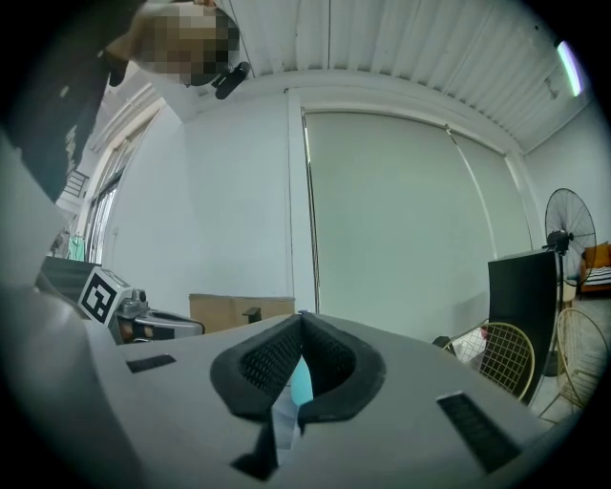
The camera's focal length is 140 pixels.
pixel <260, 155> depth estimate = 834 mm.
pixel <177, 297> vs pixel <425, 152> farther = Pixel <425, 152>.
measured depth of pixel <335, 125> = 1058 mm.
